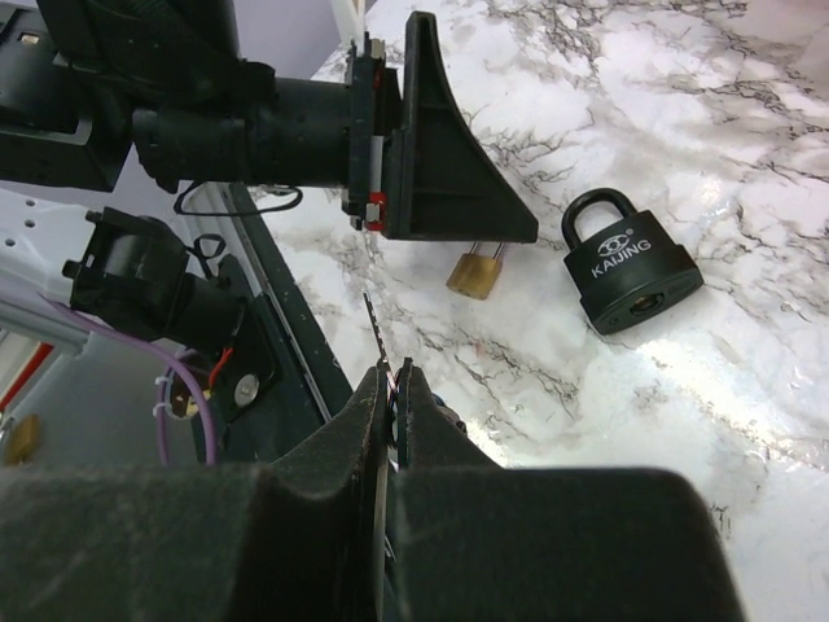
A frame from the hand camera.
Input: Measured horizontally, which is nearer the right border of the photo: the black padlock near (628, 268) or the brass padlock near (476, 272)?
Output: The black padlock.
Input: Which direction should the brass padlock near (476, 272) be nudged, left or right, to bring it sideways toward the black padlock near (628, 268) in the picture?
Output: Right.
